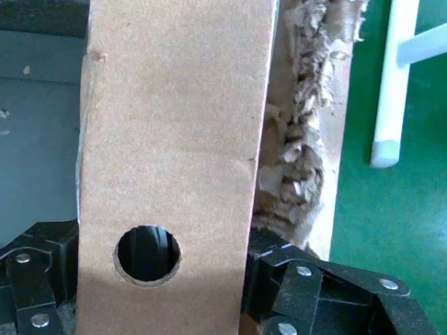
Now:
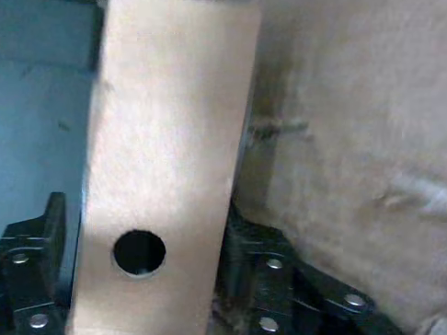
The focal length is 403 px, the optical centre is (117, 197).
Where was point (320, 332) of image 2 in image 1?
on the gripper
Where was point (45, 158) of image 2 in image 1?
[66, 155]
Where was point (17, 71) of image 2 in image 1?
[43, 91]
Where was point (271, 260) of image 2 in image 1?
on the gripper
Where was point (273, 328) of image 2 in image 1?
on the gripper
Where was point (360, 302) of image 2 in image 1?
on the gripper
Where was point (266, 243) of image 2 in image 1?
on the gripper
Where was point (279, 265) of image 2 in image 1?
on the gripper
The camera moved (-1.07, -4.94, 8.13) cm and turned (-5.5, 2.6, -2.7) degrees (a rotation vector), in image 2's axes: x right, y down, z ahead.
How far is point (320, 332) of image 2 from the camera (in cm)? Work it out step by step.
Same point in image 1: it moves with the camera, so can't triangulate
Depth ≈ 10.6 cm
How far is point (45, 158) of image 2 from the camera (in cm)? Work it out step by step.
Same point in image 1: (66, 155)
Lens distortion: small
Without the rotation = (66, 155) rotated by (5.5, -2.6, 2.7) degrees = (49, 112)
Disparity in y = 112 - 158 = -46 px
Pixels from centre = 112 - 197 = -85 px
Depth = (focal length * move down - pixels from centre * move ahead) / disparity = (403 * (-4.94) - (-85) * 8.13) / (-46) = (-1990.82 - (-691.05)) / (-46) = -1299.77 / (-46) = 28.3 cm
